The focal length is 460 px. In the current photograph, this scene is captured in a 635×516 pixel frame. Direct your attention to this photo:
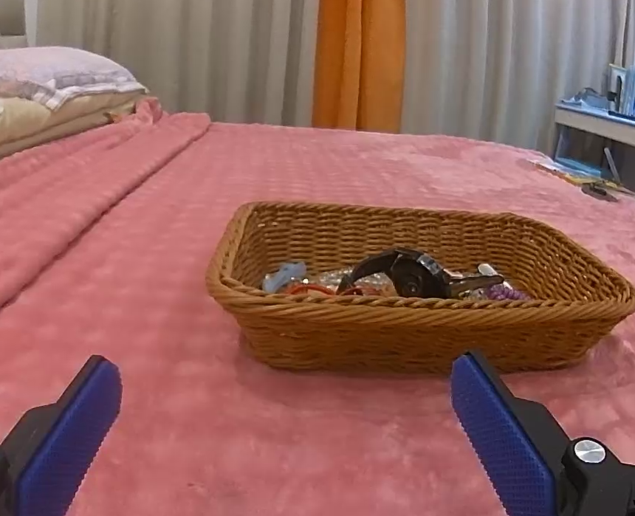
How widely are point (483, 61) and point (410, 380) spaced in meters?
2.09

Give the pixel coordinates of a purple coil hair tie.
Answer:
(505, 294)

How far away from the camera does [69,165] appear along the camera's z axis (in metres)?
0.65

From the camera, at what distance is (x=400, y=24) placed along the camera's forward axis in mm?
1877

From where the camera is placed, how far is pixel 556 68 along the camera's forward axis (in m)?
1.96

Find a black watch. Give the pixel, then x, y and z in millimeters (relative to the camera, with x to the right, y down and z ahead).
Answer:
(399, 269), at (55, 8, 303)

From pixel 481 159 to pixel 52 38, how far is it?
6.512 feet

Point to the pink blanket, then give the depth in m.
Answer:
(213, 486), 0.182 m

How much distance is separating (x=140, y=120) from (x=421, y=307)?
1.16 metres

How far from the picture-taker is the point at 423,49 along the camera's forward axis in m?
1.93

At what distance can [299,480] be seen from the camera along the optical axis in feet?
0.63

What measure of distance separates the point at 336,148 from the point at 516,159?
546 mm

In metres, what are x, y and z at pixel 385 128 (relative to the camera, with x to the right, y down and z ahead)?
(0.323, -0.600, 2.045)

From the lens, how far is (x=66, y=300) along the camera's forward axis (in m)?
0.31

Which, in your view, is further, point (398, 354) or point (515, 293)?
point (515, 293)

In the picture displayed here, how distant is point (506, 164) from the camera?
43.24 inches

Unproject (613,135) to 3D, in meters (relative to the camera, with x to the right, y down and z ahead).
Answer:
(1.288, -0.507, 1.614)

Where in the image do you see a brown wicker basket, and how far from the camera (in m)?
(435,334), 0.252 m

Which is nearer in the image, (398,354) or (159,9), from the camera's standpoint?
(398,354)

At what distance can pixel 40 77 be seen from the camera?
72.0 cm

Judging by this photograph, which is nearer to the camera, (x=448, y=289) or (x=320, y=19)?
(x=448, y=289)
